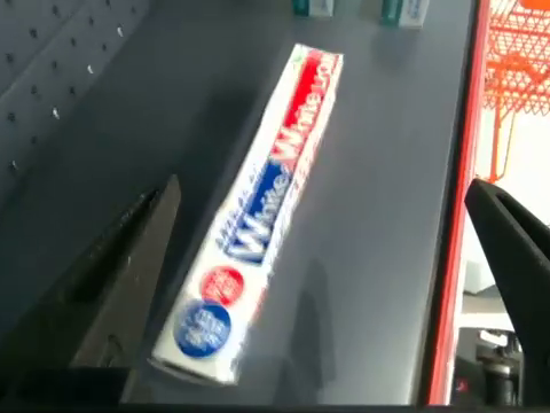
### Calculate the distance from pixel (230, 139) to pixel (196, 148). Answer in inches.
approx. 1.0 inches

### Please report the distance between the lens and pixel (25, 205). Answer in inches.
approx. 10.1 inches

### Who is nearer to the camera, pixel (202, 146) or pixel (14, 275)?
pixel (14, 275)

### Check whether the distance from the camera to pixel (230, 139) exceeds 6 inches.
yep

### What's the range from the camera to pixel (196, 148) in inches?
approx. 11.0 inches

